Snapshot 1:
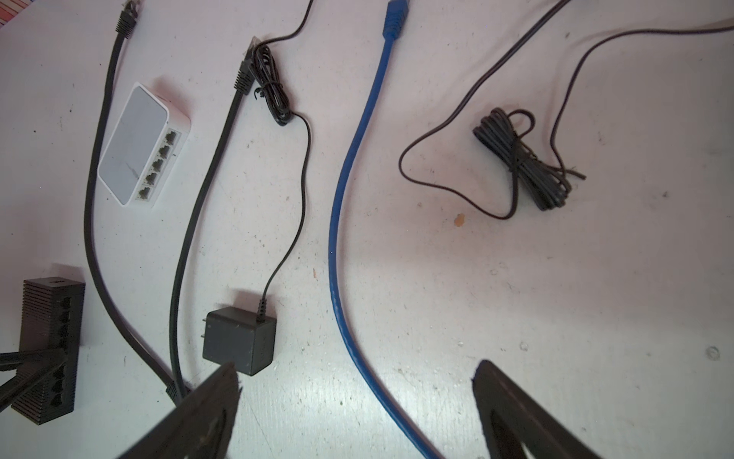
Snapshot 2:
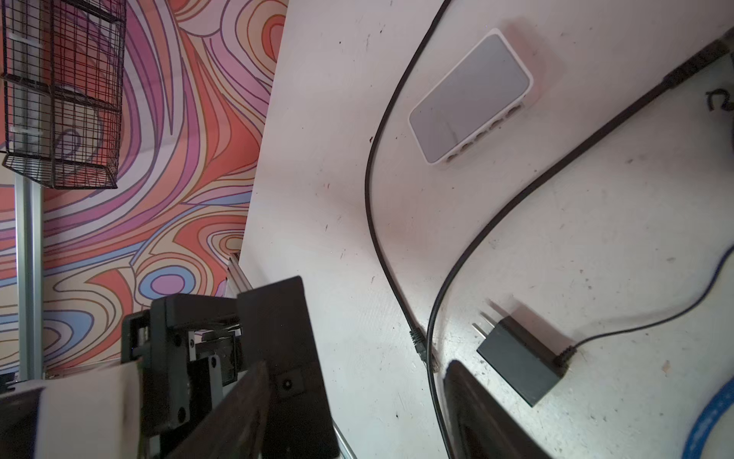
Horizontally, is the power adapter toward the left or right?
right
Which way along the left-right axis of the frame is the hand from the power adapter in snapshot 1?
right
